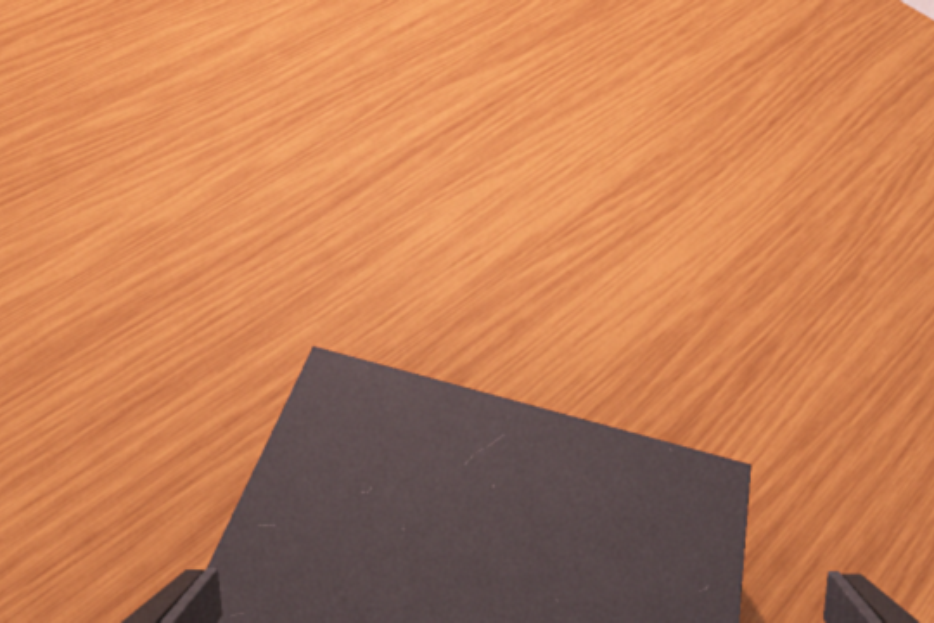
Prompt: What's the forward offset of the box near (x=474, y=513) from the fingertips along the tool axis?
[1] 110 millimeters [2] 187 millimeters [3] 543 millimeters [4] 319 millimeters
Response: 1

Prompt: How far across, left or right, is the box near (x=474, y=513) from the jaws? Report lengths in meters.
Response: left 0.017 meters

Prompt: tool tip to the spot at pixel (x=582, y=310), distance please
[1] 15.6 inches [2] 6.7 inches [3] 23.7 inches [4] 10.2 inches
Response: 4

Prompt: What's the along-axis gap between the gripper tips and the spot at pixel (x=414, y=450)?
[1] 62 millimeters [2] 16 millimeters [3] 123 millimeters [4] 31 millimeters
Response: 3

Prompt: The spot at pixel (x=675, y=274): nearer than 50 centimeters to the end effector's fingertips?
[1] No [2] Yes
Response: 2

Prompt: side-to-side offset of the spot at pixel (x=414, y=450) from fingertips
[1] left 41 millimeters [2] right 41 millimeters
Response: 1

